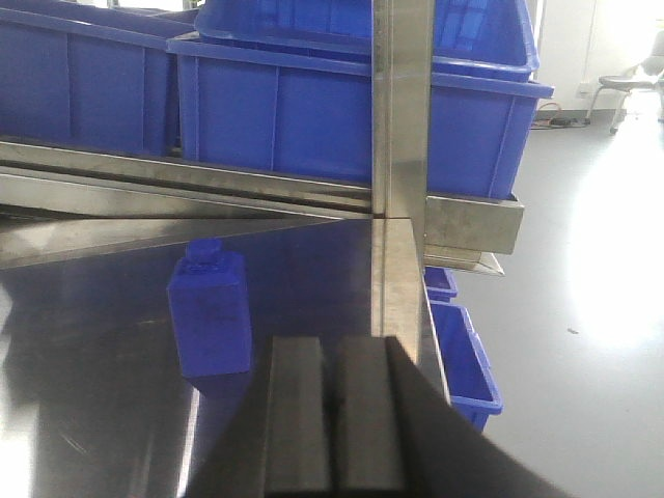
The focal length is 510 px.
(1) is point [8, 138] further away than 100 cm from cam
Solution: No
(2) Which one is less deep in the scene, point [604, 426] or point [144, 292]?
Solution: Point [144, 292]
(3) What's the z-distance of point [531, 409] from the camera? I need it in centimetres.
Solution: 139.0 cm
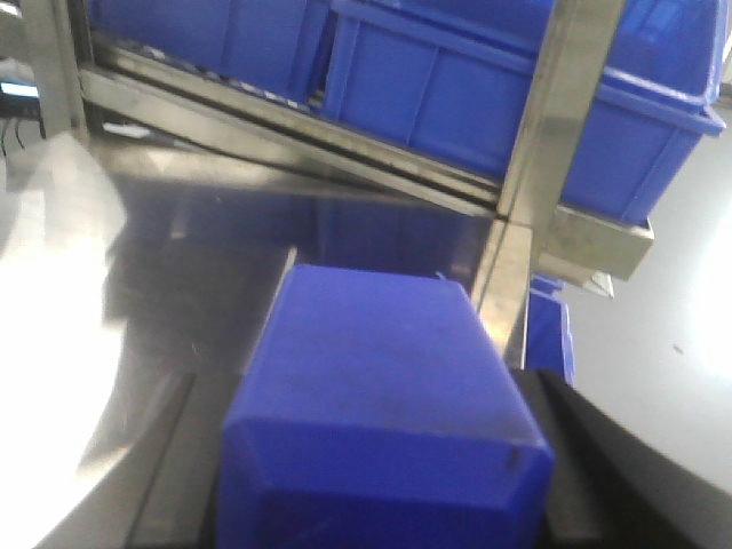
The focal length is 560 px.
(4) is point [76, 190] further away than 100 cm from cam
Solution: No
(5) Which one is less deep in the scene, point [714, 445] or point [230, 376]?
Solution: Point [230, 376]
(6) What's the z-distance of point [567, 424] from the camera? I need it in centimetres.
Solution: 9.5 cm
